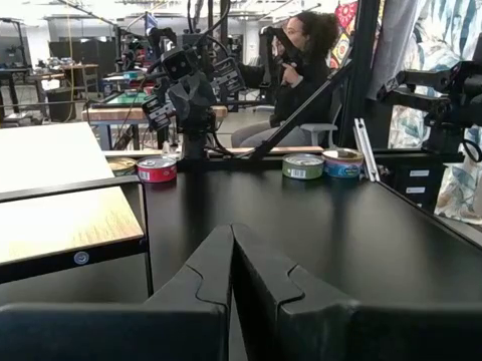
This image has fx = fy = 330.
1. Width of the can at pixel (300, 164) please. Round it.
3 in
